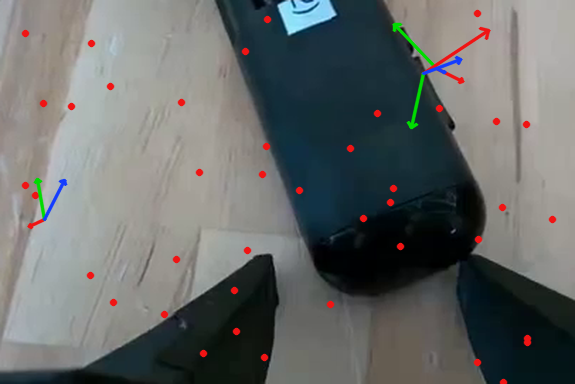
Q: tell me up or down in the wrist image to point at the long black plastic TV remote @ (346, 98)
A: Shift up.
